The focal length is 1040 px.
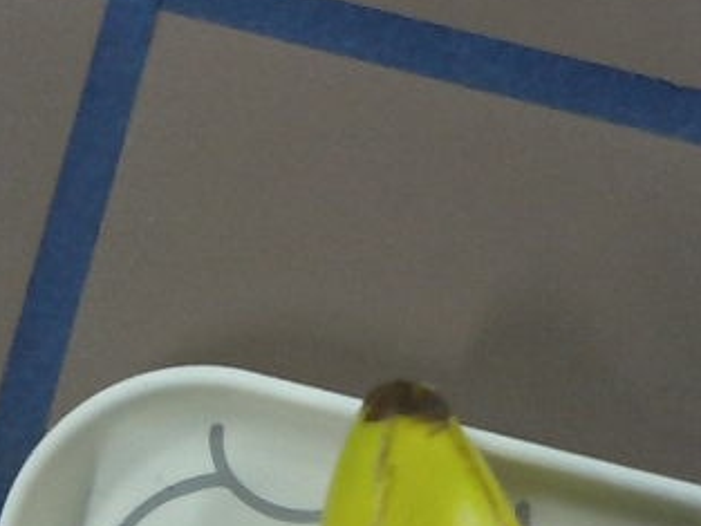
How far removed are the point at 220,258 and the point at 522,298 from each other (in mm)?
54

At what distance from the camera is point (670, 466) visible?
181mm

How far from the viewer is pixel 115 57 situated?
0.616 ft

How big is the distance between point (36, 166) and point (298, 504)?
76 millimetres

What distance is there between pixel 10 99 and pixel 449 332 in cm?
9.0

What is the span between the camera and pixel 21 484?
0.17 m

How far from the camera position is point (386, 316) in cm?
18.4

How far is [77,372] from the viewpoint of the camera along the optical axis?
0.19m

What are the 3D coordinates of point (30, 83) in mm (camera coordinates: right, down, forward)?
(-58, -33, 188)

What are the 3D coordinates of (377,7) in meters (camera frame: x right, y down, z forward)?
(0.005, -0.046, 0.186)

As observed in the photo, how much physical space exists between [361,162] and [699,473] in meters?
0.08

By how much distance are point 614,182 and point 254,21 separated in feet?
0.23

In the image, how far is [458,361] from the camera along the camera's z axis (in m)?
0.18

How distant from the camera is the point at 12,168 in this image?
0.615 feet

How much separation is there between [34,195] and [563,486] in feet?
0.35

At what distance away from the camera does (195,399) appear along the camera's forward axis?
7.03 inches

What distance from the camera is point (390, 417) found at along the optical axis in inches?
5.91

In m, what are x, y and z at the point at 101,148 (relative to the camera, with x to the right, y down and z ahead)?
(-0.045, -0.021, 0.187)
